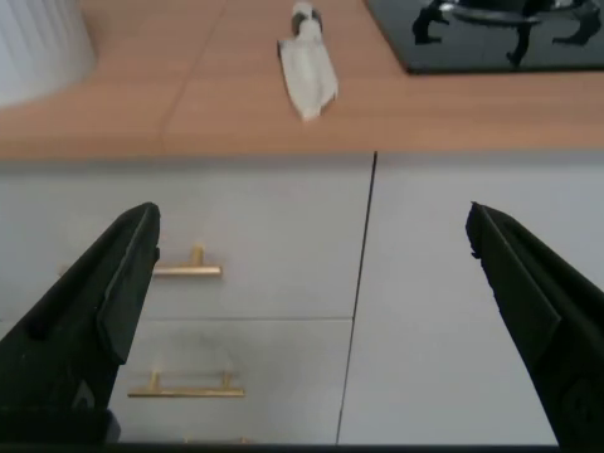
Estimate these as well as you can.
Query: What depth would a depth sensor at the camera report for the drawer pulls @ (x=190, y=268)? Measure in metres. Round it.
Result: 0.37
Query: Is the spot at (x=217, y=213) further back in the scene than the spot at (x=424, y=407)?
Result: No
Query: How far into the scene is the spot at (x=198, y=246), counting from the camera? Measure in metres. Round it.
Result: 0.39
